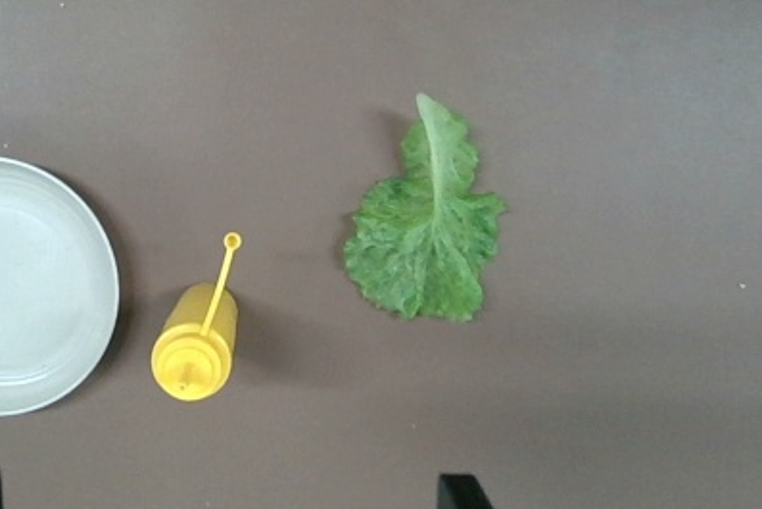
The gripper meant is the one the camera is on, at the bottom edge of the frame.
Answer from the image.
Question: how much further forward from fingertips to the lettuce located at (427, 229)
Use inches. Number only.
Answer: 15.4

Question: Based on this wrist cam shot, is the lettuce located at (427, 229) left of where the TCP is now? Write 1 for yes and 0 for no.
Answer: 0

